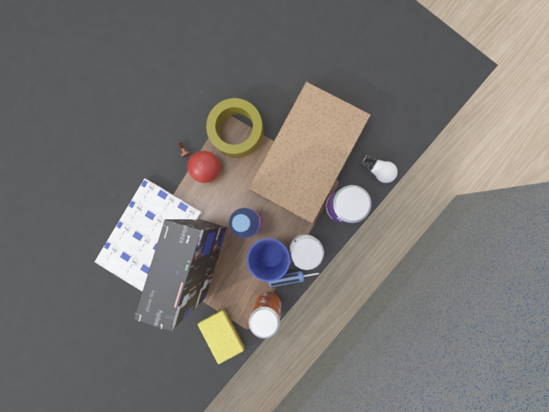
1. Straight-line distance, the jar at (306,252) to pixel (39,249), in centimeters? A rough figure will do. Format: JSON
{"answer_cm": 58}
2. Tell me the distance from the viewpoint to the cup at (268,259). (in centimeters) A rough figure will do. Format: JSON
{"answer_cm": 73}
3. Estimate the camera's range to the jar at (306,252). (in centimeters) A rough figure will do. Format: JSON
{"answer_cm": 64}
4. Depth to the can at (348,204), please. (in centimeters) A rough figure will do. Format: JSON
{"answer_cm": 61}
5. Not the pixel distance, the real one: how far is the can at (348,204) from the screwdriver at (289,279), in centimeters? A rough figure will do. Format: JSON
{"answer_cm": 20}
